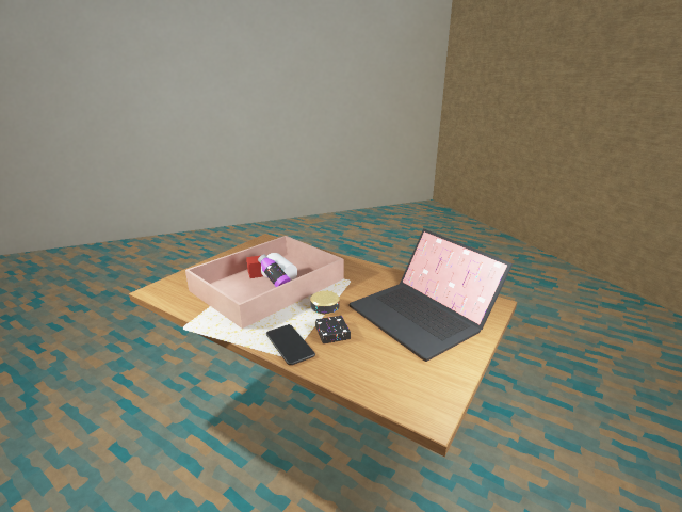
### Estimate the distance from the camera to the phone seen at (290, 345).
100.8 centimetres.

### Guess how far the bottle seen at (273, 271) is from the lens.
120.8 centimetres.

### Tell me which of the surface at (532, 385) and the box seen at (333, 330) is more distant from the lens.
The surface at (532, 385).

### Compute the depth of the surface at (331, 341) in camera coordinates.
103.0 centimetres.

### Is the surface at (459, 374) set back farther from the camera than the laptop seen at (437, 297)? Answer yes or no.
No.

